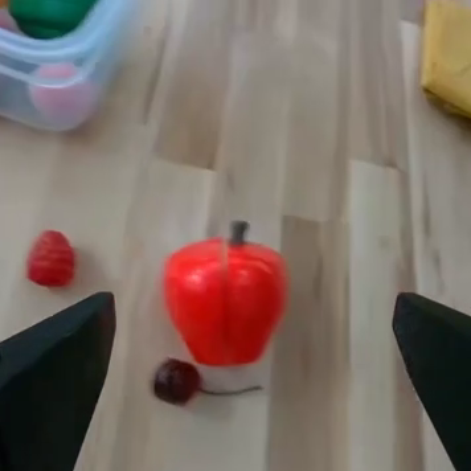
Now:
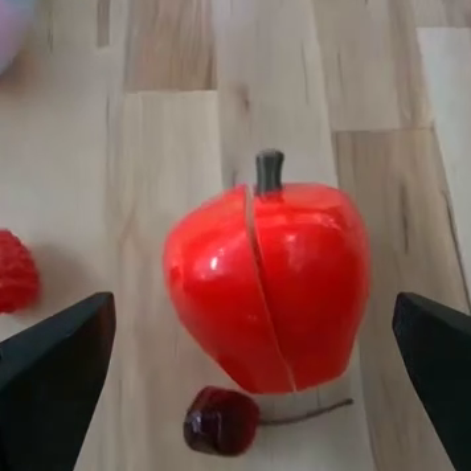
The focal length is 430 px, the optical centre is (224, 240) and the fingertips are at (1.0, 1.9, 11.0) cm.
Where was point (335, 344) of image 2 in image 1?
[256, 340]
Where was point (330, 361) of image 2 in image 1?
[251, 350]
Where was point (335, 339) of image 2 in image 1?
[257, 337]
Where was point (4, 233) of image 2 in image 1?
[59, 234]
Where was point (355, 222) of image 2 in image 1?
[282, 272]
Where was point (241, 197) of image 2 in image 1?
[218, 244]
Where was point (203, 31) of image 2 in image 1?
[213, 130]
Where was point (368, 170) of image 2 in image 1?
[301, 243]
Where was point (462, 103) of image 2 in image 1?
[369, 215]
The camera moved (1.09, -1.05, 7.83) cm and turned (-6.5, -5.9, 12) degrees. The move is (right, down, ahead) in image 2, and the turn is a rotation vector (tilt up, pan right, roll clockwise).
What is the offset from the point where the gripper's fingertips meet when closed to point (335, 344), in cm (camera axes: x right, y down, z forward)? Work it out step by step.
Same point in image 1: (256, 340)
Lens distortion: small
Without the rotation = (256, 340) rotated by (6.5, 5.9, -12) degrees = (315, 278)
Shift in y = 278 - 344 = -66 px
Pixels from centre = 278 - 240 = 38 px
Depth = (focal length · move down - pixels from centre · move ahead) / shift = (430 · (-1.05) - 38 · 7.83) / (-66) = (-451.5 - 297.54) / (-66) = -749.04 / (-66) = 11.3 cm
Right of the camera = (x - centre x) · depth / focal length = (335 - 224) · 11.3 / 430 = 2.9 cm
Down from the camera = (y - centre y) · depth / focal length = (344 - 240) · 11.3 / 430 = 2.7 cm
Offset = (right, down, depth) - fingertips = (2.9, 2.7, 11.3) - (1.0, 1.9, 11.0) = (1.9, 0.8, 0.3) cm
Is that point where the fingertips would close? yes
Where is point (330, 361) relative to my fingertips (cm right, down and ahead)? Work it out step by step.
Same point in image 1: (251, 350)
Lens distortion: small
Without the rotation = (251, 350) rotated by (6.5, 5.9, -12) degrees = (312, 288)
Shift in y = 288 - 361 = -73 px
Pixels from centre = 288 - 240 = 48 px
Depth = (focal length · move down - pixels from centre · move ahead) / shift = (430 · (-1.05) - 48 · 7.83) / (-73) = (-451.5 - 375.84) / (-73) = -827.34 / (-73) = 11.3 cm
Right of the camera = (x - centre x) · depth / focal length = (330 - 224) · 11.3 / 430 = 2.8 cm
Down from the camera = (y - centre y) · depth / focal length = (361 - 240) · 11.3 / 430 = 3.2 cm
Offset = (right, down, depth) - fingertips = (2.8, 3.2, 11.3) - (1.0, 1.9, 11.0) = (1.8, 1.3, 0.3) cm
Is that point where the fingertips would close? maybe
